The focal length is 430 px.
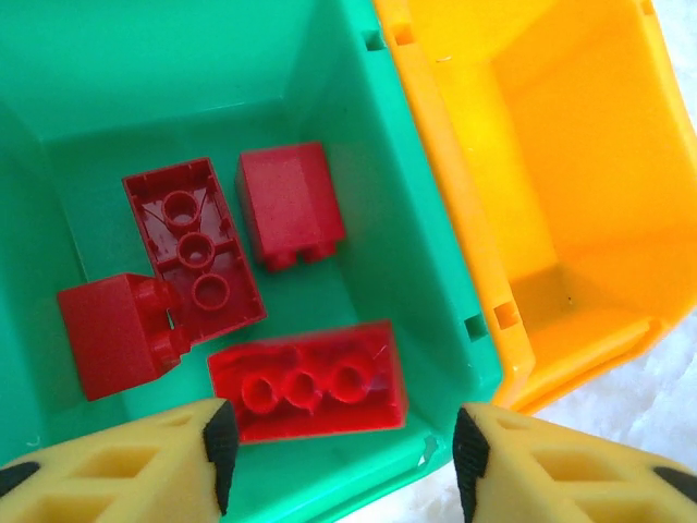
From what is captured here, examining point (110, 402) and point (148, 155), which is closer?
point (110, 402)

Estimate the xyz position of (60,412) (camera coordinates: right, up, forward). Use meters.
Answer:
(-0.065, -0.034, 0.098)

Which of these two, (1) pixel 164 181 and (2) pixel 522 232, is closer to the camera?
(1) pixel 164 181

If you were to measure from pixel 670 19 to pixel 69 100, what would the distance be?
36.5 cm

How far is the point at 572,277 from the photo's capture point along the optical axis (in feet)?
0.750

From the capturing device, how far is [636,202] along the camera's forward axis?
0.610ft

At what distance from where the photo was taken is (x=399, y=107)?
12.5 centimetres

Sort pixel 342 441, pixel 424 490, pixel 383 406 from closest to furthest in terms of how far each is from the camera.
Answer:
1. pixel 383 406
2. pixel 342 441
3. pixel 424 490

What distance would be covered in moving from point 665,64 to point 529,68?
2.39 inches

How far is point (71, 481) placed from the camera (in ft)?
0.194

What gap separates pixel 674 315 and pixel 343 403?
157 mm

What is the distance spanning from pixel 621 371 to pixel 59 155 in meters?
0.296

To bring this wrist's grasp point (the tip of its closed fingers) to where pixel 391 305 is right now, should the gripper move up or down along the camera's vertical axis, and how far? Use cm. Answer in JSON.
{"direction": "up", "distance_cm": 2.0}

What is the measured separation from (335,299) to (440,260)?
0.074 meters

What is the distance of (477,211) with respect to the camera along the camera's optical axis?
126mm

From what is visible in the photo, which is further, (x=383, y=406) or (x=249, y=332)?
(x=249, y=332)

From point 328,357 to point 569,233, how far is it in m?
0.160

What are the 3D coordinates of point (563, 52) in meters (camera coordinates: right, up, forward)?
(0.102, 0.097, 0.194)

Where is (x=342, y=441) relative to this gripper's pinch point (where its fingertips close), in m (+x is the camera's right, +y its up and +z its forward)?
(0.000, -0.029, 0.060)

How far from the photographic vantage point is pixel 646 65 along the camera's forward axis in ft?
0.546

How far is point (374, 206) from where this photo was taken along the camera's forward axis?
0.142 m

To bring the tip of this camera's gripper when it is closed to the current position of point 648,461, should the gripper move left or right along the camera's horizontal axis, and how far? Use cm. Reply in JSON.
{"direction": "right", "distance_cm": 4.7}

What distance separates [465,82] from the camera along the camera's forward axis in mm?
227

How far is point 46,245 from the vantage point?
12.7 centimetres

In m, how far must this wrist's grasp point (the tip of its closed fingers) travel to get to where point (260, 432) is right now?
0.051

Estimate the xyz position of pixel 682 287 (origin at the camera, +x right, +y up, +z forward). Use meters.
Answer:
(0.145, -0.009, 0.180)

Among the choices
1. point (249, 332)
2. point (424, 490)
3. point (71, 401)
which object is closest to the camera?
point (71, 401)
